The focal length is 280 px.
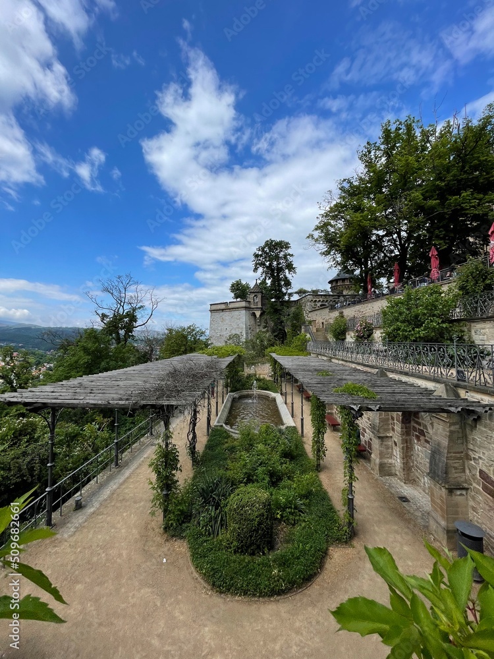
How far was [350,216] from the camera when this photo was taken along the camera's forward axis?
20.1 meters

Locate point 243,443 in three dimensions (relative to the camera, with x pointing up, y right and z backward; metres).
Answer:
(-3.83, -0.12, -9.41)

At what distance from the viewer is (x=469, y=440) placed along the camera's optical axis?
18.4 feet

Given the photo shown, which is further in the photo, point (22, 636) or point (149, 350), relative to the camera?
point (149, 350)

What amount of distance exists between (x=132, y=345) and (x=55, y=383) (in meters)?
18.8

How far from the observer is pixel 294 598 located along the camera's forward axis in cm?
456

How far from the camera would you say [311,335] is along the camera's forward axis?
96.5 ft

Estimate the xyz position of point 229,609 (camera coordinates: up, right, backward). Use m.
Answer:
(-4.38, -0.27, -4.38)

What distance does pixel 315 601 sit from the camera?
4.50 m

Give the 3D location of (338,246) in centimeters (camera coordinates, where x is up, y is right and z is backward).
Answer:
(730, 806, -2469)

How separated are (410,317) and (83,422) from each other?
17.0 m

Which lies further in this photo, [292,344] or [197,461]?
[292,344]

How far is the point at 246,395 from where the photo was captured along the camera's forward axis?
62.7 feet

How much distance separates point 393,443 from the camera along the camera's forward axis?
848 centimetres

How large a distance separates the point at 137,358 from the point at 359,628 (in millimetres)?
27443

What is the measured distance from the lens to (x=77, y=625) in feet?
13.4

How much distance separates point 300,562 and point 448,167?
72.9 feet

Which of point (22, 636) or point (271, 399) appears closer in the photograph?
point (22, 636)

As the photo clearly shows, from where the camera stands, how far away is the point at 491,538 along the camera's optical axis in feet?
17.0

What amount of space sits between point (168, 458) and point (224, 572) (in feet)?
7.41

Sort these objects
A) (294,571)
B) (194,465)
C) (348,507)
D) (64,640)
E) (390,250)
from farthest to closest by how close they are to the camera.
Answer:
(390,250), (194,465), (348,507), (294,571), (64,640)

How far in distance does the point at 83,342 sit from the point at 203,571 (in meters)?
18.1

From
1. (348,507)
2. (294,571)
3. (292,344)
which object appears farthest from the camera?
(292,344)
